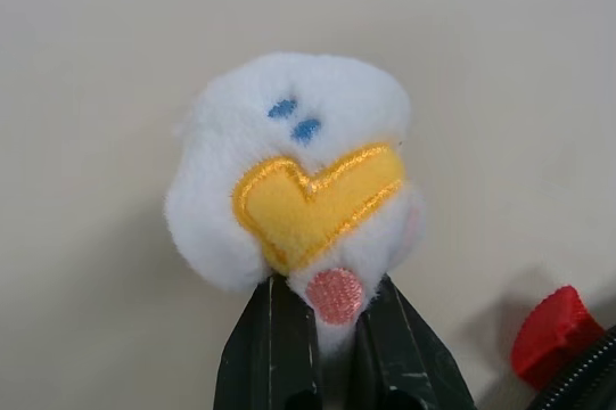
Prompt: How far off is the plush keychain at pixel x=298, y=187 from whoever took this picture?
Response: About 0.074 m

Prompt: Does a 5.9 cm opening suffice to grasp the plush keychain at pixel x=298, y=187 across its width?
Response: Yes

